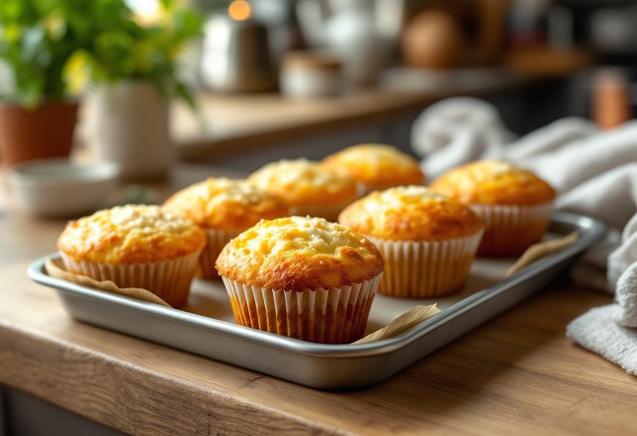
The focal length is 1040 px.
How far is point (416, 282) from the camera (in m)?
0.60
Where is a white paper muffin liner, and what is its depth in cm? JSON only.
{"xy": [305, 309], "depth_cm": 51.9}
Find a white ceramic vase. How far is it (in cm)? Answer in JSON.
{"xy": [130, 129], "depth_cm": 91.0}
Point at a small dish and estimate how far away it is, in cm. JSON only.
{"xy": [62, 186], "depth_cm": 77.2}
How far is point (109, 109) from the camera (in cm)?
89.8
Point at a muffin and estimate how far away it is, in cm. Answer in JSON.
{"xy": [301, 279], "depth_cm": 50.9}
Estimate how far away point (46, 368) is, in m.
0.54
